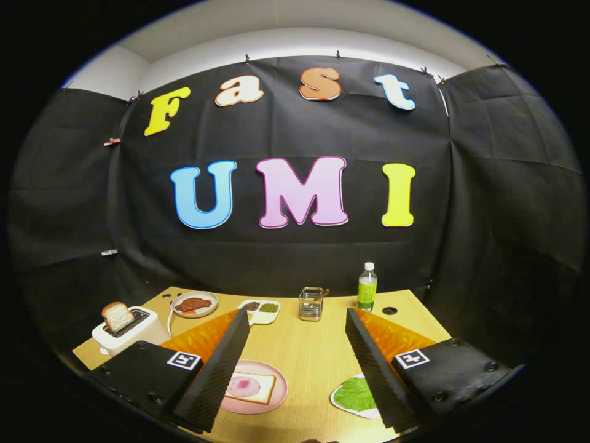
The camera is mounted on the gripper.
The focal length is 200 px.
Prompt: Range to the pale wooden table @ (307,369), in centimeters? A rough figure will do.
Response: I'd estimate 36 centimetres.

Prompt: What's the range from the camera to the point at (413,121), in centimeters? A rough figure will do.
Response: Estimated at 75 centimetres.

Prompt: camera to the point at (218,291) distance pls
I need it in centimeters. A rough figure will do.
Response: Maybe 86 centimetres.

